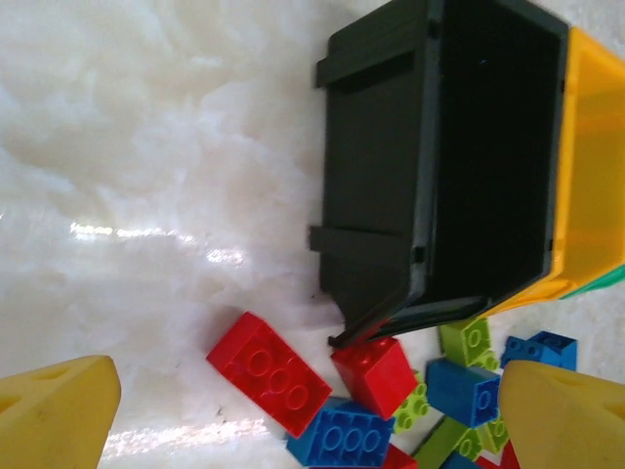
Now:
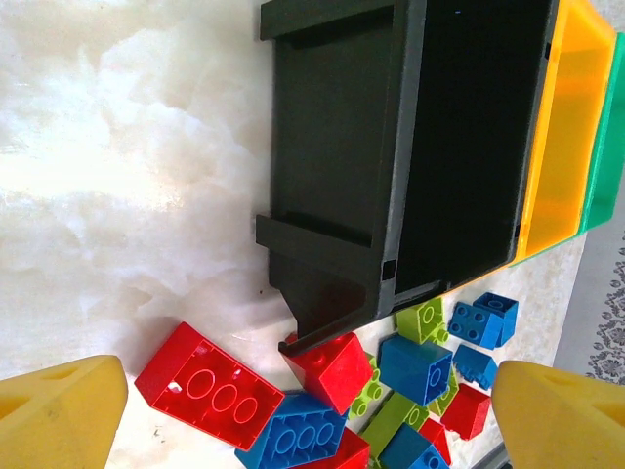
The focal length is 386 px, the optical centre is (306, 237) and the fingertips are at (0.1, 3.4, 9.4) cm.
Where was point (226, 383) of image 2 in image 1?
[280, 367]
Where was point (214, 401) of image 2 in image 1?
[270, 381]
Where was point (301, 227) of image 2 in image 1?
[346, 229]
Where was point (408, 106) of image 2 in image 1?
[428, 123]
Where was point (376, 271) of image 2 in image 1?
[407, 256]
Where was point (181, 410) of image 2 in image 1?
[243, 384]
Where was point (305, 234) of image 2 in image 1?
[349, 234]
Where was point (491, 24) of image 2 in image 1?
[509, 67]
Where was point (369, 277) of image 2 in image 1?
[401, 263]
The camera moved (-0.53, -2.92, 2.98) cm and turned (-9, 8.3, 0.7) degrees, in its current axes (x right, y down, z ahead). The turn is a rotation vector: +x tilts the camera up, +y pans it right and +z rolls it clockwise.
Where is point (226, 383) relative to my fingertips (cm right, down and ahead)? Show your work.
In image 1: (280, 367)
Lens distortion: small
With the camera's turn undone = (280, 367) rotated by (9, -8.3, -0.7) degrees = (226, 305)
Parallax in y = 305 − 383 = -78 px
Pixels from centre = 305 − 237 = 68 px
Depth = (focal length × move down − pixels from centre × move ahead) / parallax = (386 × (-2.92) − 68 × 2.98) / (-78) = (-1127.12 − 202.64) / (-78) = -1329.76 / (-78) = 17.0 cm
Right of the camera = (x − centre x) × depth / focal length = (226 − 306) × 17.0 / 386 = -3.5 cm
Down from the camera = (y − centre y) × depth / focal length = (383 − 237) × 17.0 / 386 = 6.4 cm
From the fingertips = (right, down, depth) − fingertips = (-3.5, 6.4, 17.0) − (0.1, 3.4, 9.4) = (-3.6, 3.0, 7.6) cm
Would the fingertips close on that exact spot? no
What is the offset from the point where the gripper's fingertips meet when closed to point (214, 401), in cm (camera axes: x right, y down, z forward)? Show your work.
In image 1: (270, 381)
Lens distortion: small
With the camera's turn undone = (270, 381) rotated by (9, -8.3, -0.7) degrees = (217, 318)
Parallax in y = 318 − 401 = -83 px
Pixels from centre = 318 − 237 = 81 px
Depth = (focal length × move down − pixels from centre × move ahead) / parallax = (386 × (-2.92) − 81 × 2.98) / (-83) = (-1127.12 − 241.38) / (-83) = -1368.5 / (-83) = 16.5 cm
Right of the camera = (x − centre x) × depth / focal length = (214 − 306) × 16.5 / 386 = -3.9 cm
Down from the camera = (y − centre y) × depth / focal length = (401 − 237) × 16.5 / 386 = 7.0 cm
From the fingertips = (right, down, depth) − fingertips = (-3.9, 7.0, 16.5) − (0.1, 3.4, 9.4) = (-4.0, 3.6, 7.1) cm
Would the fingertips close on that exact spot? no
